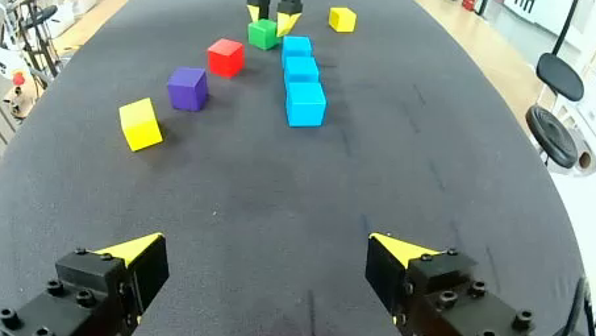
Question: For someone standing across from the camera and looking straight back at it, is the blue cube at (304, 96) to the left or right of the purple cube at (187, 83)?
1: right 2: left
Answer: 2

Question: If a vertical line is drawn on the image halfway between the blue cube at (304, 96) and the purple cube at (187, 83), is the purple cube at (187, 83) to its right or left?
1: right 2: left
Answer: 2

